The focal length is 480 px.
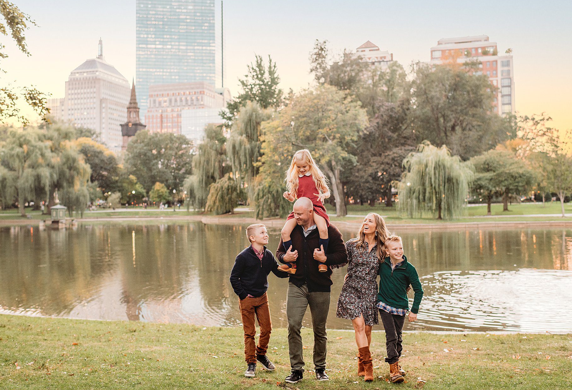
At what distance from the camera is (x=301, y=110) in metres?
36.4

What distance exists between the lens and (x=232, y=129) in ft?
145

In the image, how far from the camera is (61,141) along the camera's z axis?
1721 inches

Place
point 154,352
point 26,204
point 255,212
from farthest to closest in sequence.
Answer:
1. point 26,204
2. point 255,212
3. point 154,352

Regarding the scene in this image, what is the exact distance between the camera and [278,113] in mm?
39315

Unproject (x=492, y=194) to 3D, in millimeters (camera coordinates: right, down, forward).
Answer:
(17703, -20, 41103)

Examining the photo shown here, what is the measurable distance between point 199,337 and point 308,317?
324 centimetres

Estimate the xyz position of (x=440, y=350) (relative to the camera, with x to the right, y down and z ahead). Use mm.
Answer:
(2016, 2032, 6252)

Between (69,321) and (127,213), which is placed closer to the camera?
(69,321)

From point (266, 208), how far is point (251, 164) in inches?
221

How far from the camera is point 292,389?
14.1 ft

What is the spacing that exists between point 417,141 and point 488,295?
40.3 metres

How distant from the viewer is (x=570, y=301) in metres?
10.2

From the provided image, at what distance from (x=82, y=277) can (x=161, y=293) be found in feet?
12.9

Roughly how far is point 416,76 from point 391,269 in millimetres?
46907

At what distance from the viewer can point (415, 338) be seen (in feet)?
23.6

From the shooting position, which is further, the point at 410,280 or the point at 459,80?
the point at 459,80

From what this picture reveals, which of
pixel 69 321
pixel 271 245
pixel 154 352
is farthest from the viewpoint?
pixel 271 245

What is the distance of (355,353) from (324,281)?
206 centimetres

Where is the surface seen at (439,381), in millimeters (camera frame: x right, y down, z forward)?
(1442, 1758, 4522)

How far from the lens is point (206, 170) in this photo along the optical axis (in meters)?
46.0

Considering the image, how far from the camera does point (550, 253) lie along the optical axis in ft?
57.7

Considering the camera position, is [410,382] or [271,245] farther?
[271,245]
